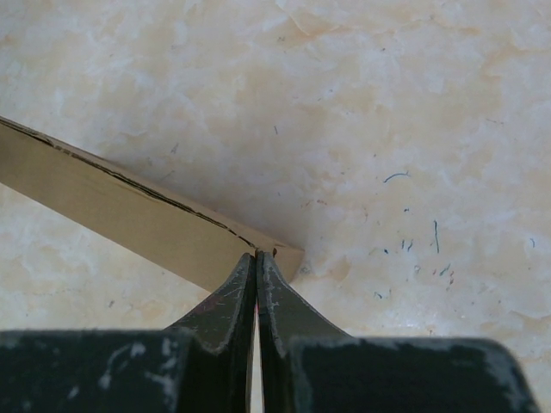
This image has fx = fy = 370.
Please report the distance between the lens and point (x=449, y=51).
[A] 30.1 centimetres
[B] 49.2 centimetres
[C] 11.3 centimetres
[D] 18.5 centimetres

[A]

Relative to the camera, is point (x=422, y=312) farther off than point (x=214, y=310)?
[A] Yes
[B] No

[A]

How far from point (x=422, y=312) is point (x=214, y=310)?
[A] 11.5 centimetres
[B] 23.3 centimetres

[B]

